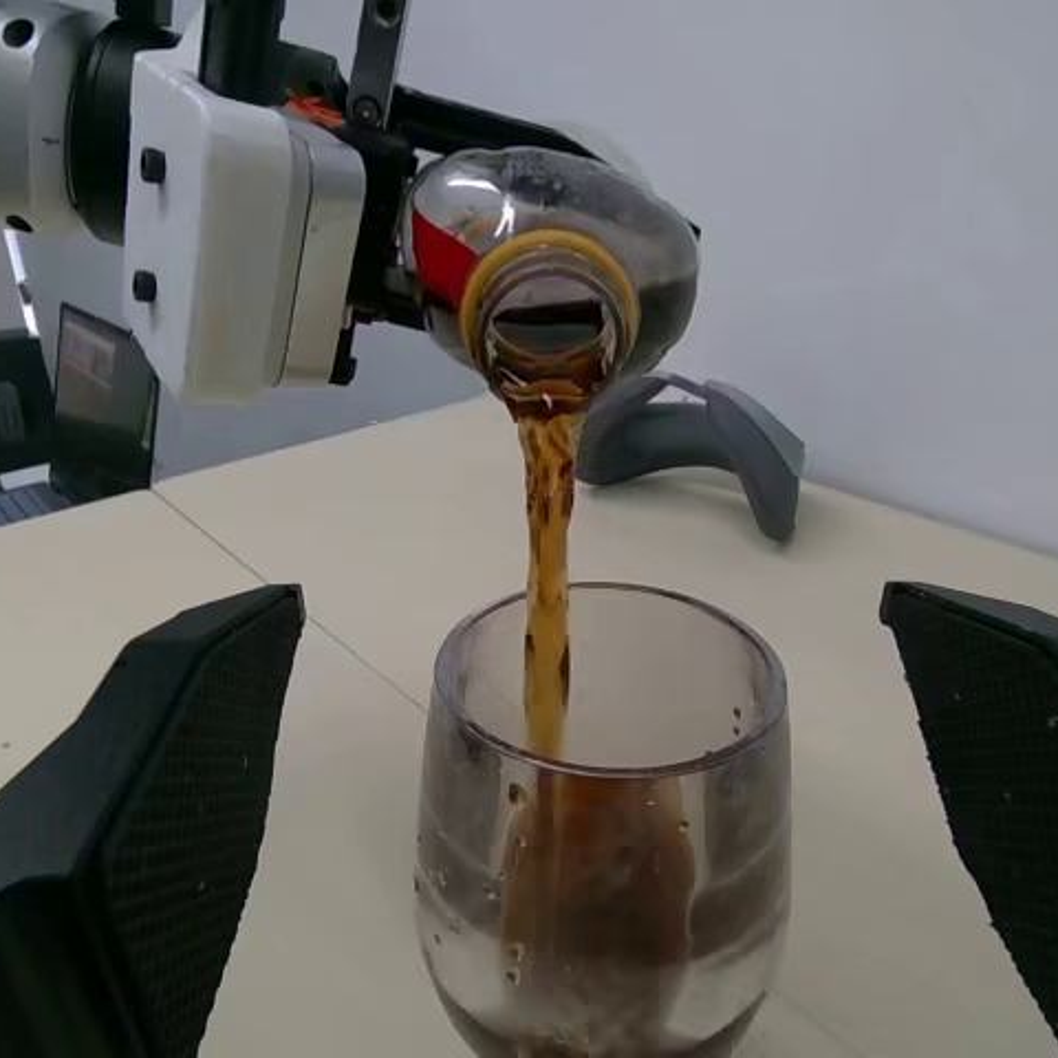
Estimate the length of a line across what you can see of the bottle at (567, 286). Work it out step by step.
Actual size ≈ 5.3 cm
Endpoints: (436, 163), (652, 365)
Size in the image = √((652 − 436)² + (365 − 163)²) = 296 px
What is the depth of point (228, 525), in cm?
60.2
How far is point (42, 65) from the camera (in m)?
0.163
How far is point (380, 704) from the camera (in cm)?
41.4
